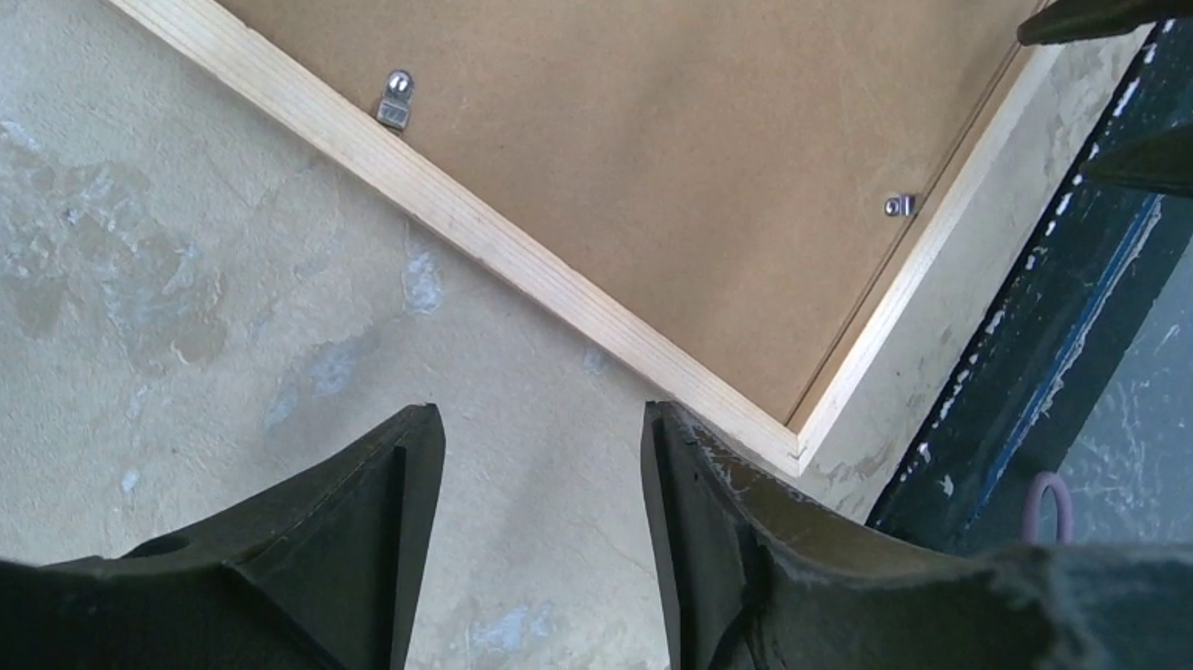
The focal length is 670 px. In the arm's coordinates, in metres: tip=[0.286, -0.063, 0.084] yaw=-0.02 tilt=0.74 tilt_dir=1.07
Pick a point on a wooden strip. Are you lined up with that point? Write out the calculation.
Wooden strip: at (326, 113)
Going straight down, the gripper lands at: (466, 344)
Gap right in the picture ≈ -0.039 m
Gap up in the picture ≈ 0.069 m
Picture right, in the arm's axes = (cos(yaw), sin(yaw)) = (cos(-0.02), sin(-0.02)) = (1.000, -0.020)
Picture up, in the arm's axes = (-sin(yaw), cos(yaw)) = (0.020, 1.000)
Move = gap right * picture right + gap up * picture up = -0.039 * (1.000, -0.020) + 0.069 * (0.020, 1.000) = (-0.038, 0.070) m
New position = tip + move = (0.286, -0.063) + (-0.038, 0.070) = (0.248, 0.007) m
Distance to move = sqrt((-0.038)^2 + 0.070^2) = 0.080 m
Lined up (within 0.02 m)? 0.080 >= 0.02, so no
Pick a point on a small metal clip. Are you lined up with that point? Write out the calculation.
Small metal clip: at (398, 90)
Going straight down, the gripper lands at: (466, 344)
Gap right in the picture ≈ -0.020 m
Gap up in the picture ≈ 0.076 m
Picture right, in the arm's axes = (cos(yaw), sin(yaw)) = (cos(-0.02), sin(-0.02)) = (1.000, -0.020)
Picture up, in the arm's axes = (-sin(yaw), cos(yaw)) = (0.020, 1.000)
Move = gap right * picture right + gap up * picture up = -0.020 * (1.000, -0.020) + 0.076 * (0.020, 1.000) = (-0.018, 0.076) m
New position = tip + move = (0.286, -0.063) + (-0.018, 0.076) = (0.268, 0.013) m
Distance to move = sqrt((-0.018)^2 + 0.076^2) = 0.078 m
Lined up (within 0.02 m)? 0.078 >= 0.02, so no
